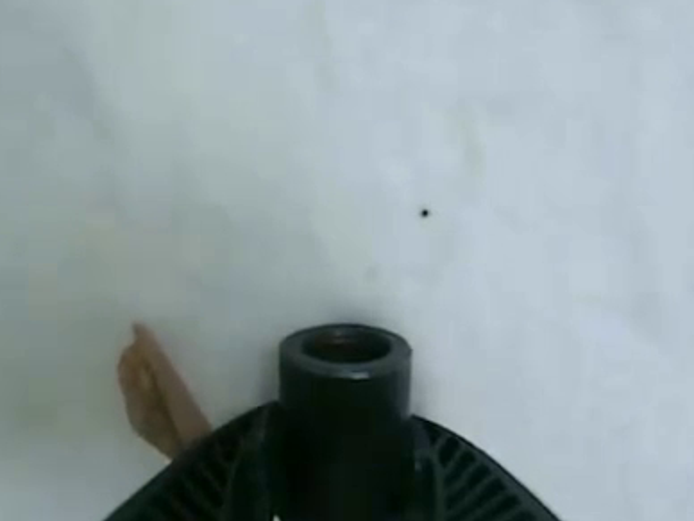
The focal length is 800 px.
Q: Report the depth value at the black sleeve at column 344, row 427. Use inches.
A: Depth: 4.1 in.
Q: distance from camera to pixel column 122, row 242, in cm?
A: Around 11.0 cm.
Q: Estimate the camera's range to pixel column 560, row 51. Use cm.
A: It's roughly 9.9 cm from the lens.
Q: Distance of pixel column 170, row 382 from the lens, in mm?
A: Somewhere near 115 mm.
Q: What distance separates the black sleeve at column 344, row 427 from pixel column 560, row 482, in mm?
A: I get 38 mm.
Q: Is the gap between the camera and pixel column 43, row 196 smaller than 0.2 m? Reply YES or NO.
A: YES
